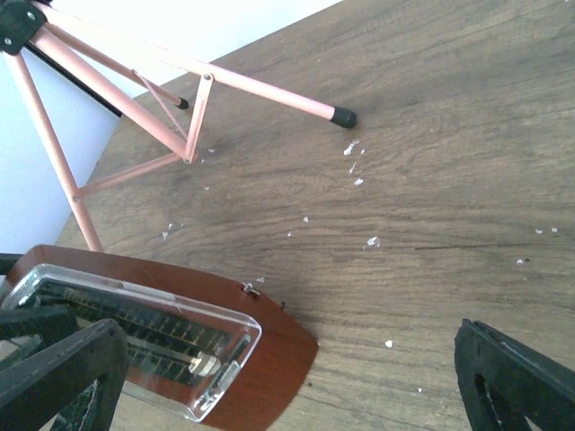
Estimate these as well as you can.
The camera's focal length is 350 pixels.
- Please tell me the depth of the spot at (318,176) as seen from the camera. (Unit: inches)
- Roughly 14.7 in.
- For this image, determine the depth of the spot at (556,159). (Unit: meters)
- I'd estimate 0.250 m.
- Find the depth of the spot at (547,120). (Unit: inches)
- Its depth is about 10.5 in.
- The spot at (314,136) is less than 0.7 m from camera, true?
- yep
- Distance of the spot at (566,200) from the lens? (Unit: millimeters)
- About 234 mm.
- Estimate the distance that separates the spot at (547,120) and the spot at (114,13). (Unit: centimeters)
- About 69.3 cm.
